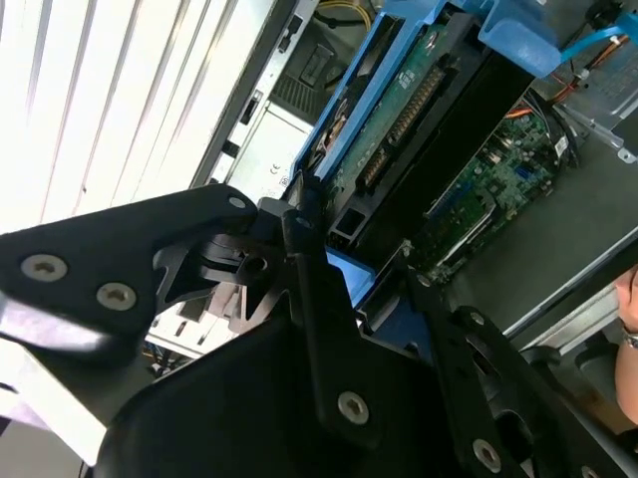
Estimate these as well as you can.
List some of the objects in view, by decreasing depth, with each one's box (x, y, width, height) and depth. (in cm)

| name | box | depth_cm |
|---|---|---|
| wristwatch | [623, 325, 15, 25] | 60.6 |
| green circuit board | [412, 115, 147, 169] | 45.5 |
| green circuit board | [326, 25, 122, 182] | 11.4 |

